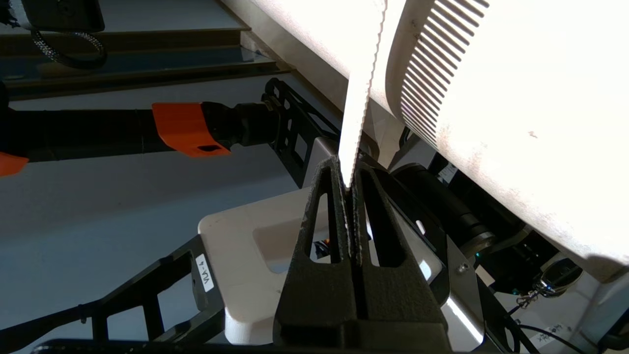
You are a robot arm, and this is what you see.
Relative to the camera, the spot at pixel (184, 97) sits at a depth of 5.3 feet.
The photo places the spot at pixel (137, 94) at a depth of 5.2 feet.
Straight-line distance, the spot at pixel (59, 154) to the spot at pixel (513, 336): 2.1 feet.
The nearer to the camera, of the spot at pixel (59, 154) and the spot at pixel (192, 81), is the spot at pixel (59, 154).
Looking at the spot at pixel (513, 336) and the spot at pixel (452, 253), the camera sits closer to the spot at pixel (513, 336).
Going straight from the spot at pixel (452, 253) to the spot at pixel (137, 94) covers 5.4 feet.
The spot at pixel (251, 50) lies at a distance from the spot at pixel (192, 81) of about 1.9 feet.
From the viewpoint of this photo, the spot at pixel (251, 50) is 7.0 feet away.
